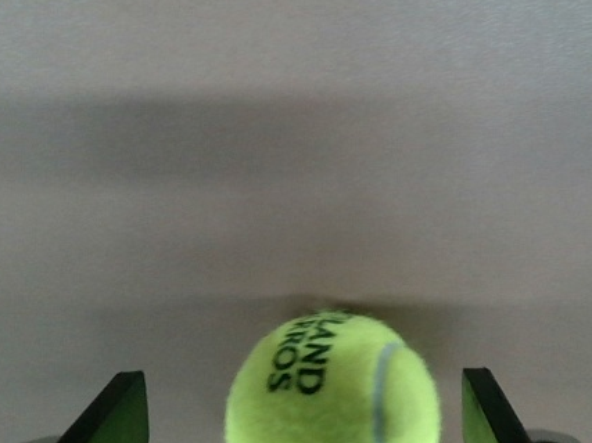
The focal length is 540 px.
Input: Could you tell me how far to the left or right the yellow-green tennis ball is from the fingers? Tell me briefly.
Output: Best guess: 9 mm right.
